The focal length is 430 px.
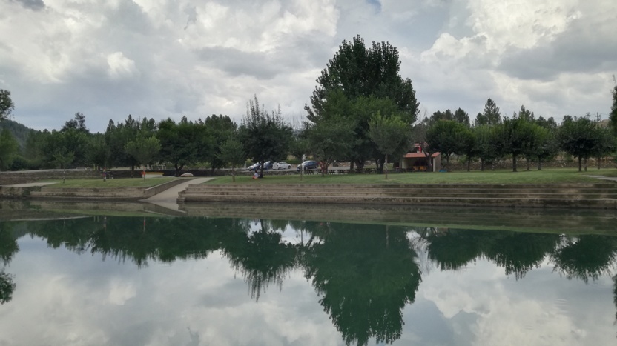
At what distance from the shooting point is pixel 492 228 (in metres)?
16.5

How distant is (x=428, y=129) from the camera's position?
171 ft

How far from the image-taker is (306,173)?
45438 mm

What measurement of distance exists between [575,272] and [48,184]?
42.9 metres

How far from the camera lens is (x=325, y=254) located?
13125mm

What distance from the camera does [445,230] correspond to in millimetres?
16688

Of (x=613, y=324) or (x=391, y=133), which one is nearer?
(x=613, y=324)

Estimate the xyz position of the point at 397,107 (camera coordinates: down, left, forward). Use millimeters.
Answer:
(-6208, -8430, 41156)

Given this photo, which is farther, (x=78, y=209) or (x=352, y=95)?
(x=352, y=95)

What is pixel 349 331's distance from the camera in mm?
6980

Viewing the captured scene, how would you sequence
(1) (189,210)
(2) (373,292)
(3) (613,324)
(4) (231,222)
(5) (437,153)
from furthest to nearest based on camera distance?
1. (5) (437,153)
2. (1) (189,210)
3. (4) (231,222)
4. (2) (373,292)
5. (3) (613,324)

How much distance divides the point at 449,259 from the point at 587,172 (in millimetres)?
25636

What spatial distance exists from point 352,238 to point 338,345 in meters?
9.19

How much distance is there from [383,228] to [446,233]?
2507mm

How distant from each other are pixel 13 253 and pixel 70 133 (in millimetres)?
50012

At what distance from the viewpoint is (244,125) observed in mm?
35969

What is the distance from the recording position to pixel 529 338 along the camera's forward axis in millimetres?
6422

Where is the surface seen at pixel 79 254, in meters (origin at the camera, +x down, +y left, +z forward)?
(2.58, 7.25, 13.70)

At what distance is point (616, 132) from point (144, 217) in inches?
1203

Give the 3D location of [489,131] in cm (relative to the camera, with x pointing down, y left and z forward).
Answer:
(-467, -2031, 4866)

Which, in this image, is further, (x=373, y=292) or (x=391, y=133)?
(x=391, y=133)

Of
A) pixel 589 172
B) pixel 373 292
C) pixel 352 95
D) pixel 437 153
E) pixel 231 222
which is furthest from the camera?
pixel 437 153

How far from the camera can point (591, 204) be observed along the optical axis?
21.5m
